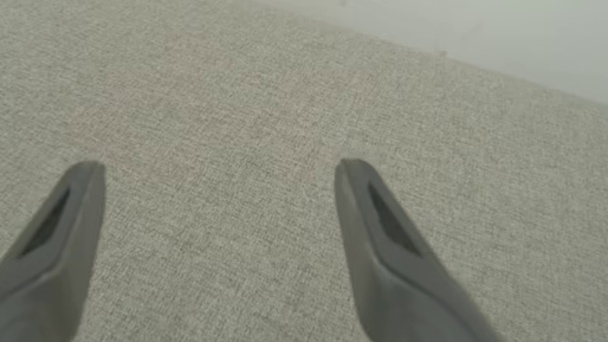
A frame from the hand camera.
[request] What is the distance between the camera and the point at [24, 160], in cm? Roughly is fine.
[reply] 21 centimeters
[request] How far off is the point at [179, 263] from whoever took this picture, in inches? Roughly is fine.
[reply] 8 inches
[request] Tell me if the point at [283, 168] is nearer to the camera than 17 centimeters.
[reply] no
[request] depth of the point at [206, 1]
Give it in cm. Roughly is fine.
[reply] 31 centimeters
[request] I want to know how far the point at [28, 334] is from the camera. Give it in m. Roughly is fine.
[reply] 0.07 meters
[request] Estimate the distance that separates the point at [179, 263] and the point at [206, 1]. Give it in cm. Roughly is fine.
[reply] 17 centimeters
